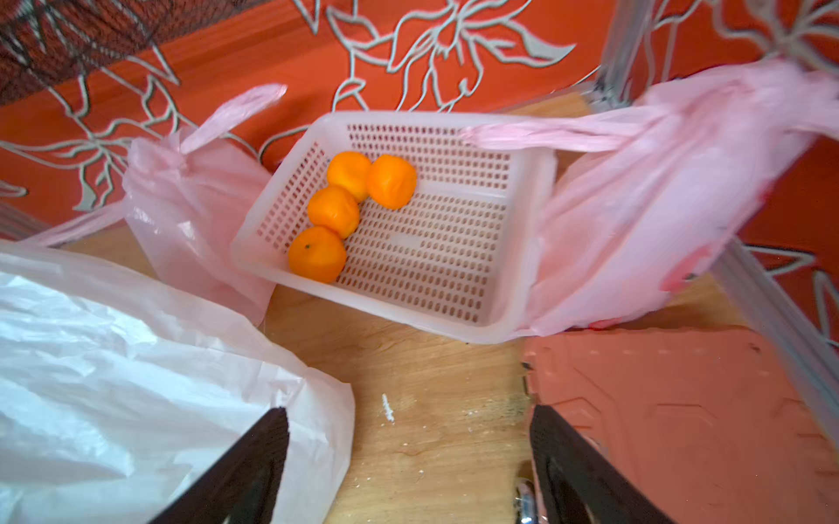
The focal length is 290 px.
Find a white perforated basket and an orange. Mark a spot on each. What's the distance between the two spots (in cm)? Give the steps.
White perforated basket: pixel (441, 259), depth ≈ 39.7 cm
Orange: pixel (316, 249), depth ≈ 39.1 cm
Difference across the image ≈ 16.7 cm
Depth difference = 39.7 - 39.1 = 0.6 cm
Straight-line distance = √(difference across the image² + depth difference²) = √(16.7² + 0.6²) = 16.7 cm
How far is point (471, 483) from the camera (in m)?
0.279
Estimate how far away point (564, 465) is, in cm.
7.8
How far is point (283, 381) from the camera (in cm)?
21.3
